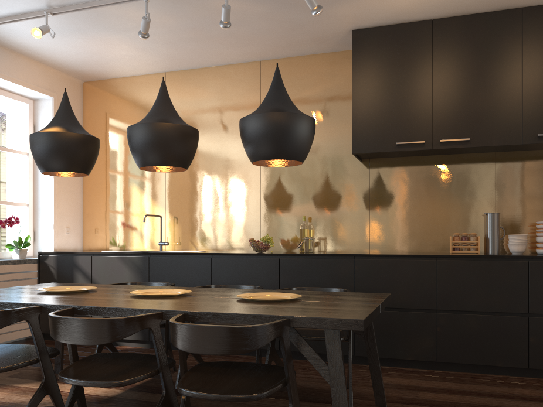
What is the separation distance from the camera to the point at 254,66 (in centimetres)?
529

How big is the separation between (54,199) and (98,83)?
1.42 metres

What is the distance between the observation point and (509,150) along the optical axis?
444 centimetres

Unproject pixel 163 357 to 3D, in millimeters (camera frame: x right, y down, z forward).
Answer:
(-495, 704, 2323)

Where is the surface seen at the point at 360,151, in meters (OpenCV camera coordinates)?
(0.75, -0.43, 4.41)

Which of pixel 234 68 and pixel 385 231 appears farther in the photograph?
pixel 234 68

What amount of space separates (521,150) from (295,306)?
9.74 feet

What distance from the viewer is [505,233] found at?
4438mm

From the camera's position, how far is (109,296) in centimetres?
289

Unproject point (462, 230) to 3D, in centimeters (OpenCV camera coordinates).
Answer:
(168, 24, 455)

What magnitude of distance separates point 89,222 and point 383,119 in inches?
135

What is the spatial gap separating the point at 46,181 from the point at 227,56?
2.29 metres

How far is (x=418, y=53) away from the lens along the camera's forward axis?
4.32 meters

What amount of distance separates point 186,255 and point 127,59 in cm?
208

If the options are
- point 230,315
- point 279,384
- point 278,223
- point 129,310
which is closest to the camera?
point 279,384

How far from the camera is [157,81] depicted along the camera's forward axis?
5636mm

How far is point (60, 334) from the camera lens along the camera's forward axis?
2.19 meters

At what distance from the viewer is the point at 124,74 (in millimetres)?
5673

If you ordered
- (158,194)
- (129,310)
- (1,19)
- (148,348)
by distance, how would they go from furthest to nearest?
(158,194) → (148,348) → (1,19) → (129,310)

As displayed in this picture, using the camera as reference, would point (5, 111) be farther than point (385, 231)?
Yes

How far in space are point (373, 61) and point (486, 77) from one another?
0.90 meters

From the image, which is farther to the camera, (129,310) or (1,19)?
(1,19)

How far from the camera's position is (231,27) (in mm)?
4475
